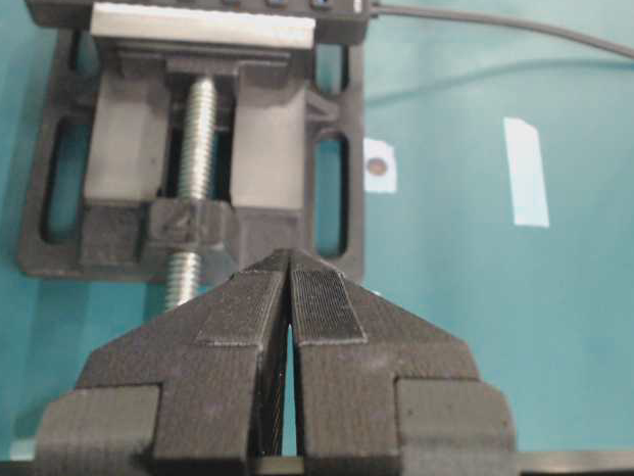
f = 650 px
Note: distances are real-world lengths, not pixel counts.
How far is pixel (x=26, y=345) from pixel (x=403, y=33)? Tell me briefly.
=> The distance of pixel (x=26, y=345) from pixel (x=403, y=33) is about 9.8 in.
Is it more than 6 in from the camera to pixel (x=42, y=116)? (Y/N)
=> Y
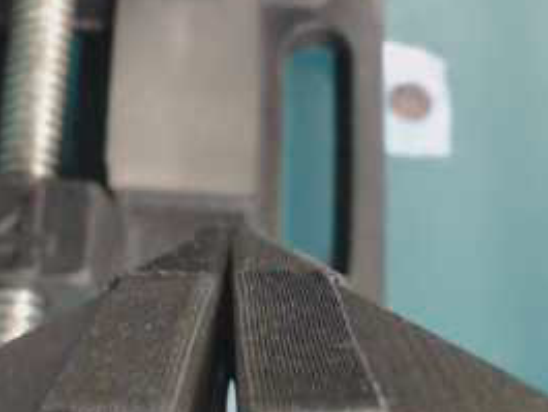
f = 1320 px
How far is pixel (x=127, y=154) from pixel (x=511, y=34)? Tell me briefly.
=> The distance of pixel (x=127, y=154) from pixel (x=511, y=34) is about 4.3 in.
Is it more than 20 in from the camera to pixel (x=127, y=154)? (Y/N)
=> N
